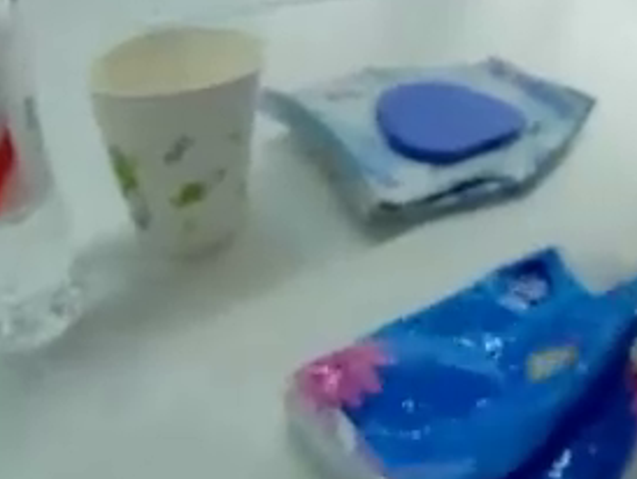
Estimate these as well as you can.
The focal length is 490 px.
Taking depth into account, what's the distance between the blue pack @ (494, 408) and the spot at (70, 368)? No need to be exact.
Around 150mm

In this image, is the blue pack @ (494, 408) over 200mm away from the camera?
No

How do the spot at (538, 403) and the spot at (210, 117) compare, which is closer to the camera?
The spot at (538, 403)

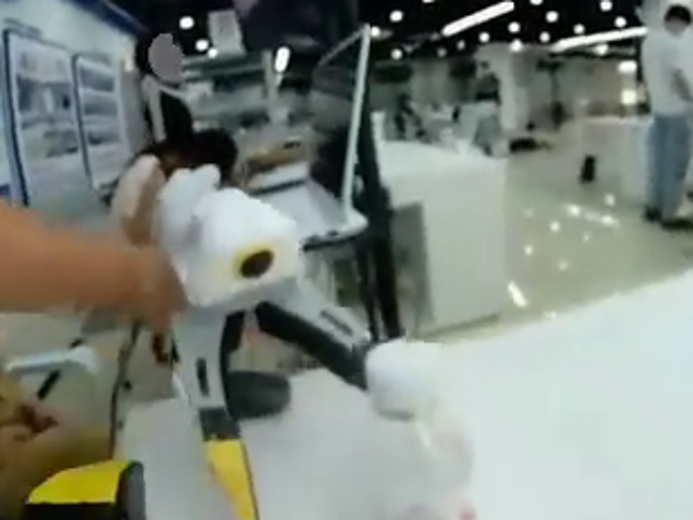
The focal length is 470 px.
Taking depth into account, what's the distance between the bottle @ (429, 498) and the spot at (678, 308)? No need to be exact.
Around 509mm

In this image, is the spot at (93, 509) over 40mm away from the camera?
Yes

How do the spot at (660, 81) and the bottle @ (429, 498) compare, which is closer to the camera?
The bottle @ (429, 498)

